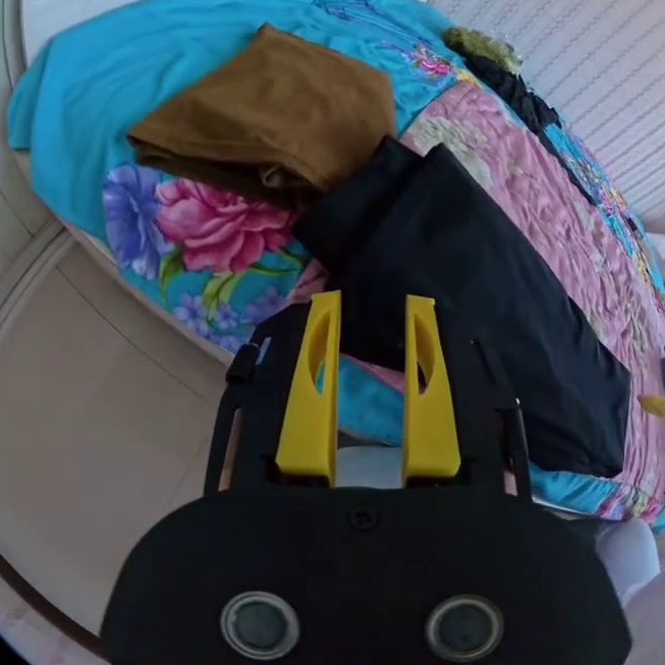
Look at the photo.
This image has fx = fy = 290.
1. Find which of the surface at (619, 227) and the surface at (165, 131) lies farther from the camera.
the surface at (619, 227)
2. Between the surface at (588, 96) and the surface at (341, 147), what's closest to the camera?
the surface at (341, 147)
3. which of the surface at (340, 98) and the surface at (188, 153) does the camera see from farther away
the surface at (340, 98)
4. depth from camera for the surface at (226, 143)
Use metres.
0.226m
5. Find the real distance, not the image one, between the surface at (226, 143) and the surface at (619, 227). Use metres.
1.529m
